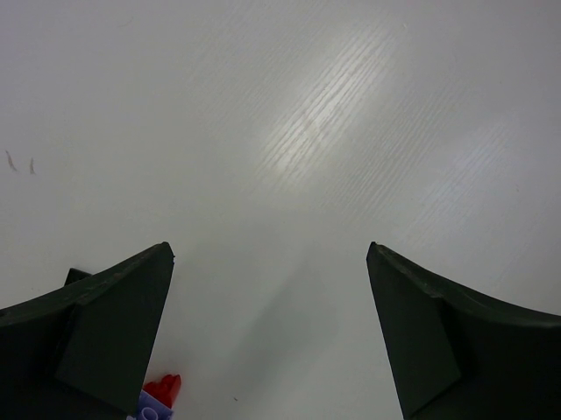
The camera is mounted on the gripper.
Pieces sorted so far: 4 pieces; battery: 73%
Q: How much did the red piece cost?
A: I can't tell its price from the photo.
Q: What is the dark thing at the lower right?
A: It's one of the gripper's black fingers.
Q: What's the range from the camera to pixel (111, 160)? Tell me briefly.
A: Estimated at 284 mm.
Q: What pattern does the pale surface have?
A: Faint wood-grain streaks.
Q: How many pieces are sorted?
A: 4 pieces
Q: What distance is the red lego seen at (164, 388) from the camera at? Tell me briefly.
A: About 270 mm from the camera.
Q: distance pixel (540, 247) and pixel (86, 59)
Answer in a sentence.
A: It comes to 424 mm.
Q: Between the red lego seen at (164, 388) and pixel (111, 160), what's the distance? Tell me briefly.
A: 190 mm or so.
